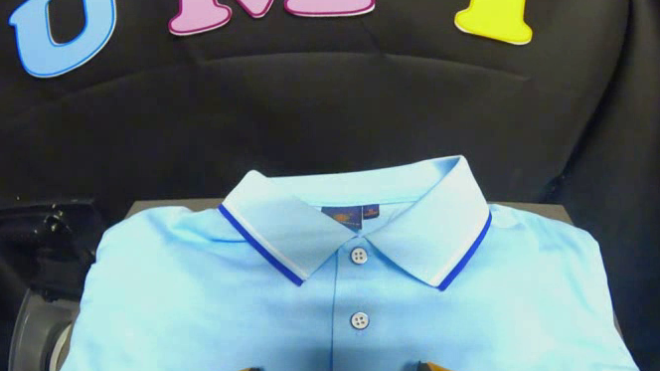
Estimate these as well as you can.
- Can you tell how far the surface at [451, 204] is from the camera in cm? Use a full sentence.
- From where the picture was taken, the surface at [451, 204] is about 19.6 cm away.
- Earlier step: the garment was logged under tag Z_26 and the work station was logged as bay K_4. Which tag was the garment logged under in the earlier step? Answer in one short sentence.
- The garment was logged under tag Z_26.
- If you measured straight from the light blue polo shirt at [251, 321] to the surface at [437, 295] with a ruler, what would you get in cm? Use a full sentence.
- A straight line from the light blue polo shirt at [251, 321] to the surface at [437, 295] would be 10.5 cm long.
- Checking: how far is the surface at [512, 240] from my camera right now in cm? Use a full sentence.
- The surface at [512, 240] appears at a camera distance of 18.9 cm.
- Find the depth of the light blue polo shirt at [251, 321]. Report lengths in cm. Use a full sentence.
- The scene depth at the light blue polo shirt at [251, 321] is 16.1 cm.
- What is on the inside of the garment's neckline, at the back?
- A small dark label is on the inside of the neckline.
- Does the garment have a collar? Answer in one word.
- Yes
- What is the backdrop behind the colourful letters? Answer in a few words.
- Black fabric
